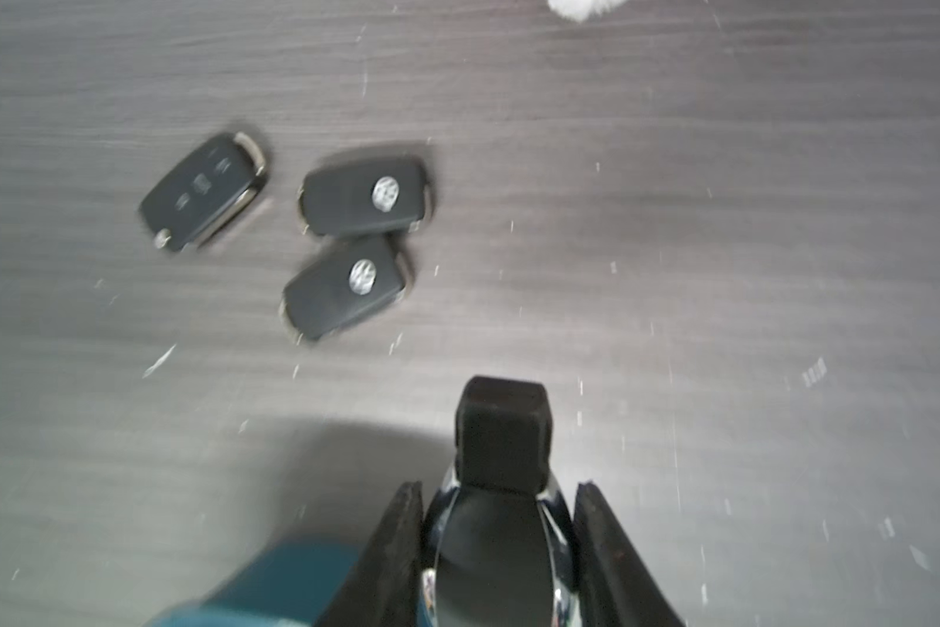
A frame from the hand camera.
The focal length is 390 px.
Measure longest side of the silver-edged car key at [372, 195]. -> Maybe 7cm.
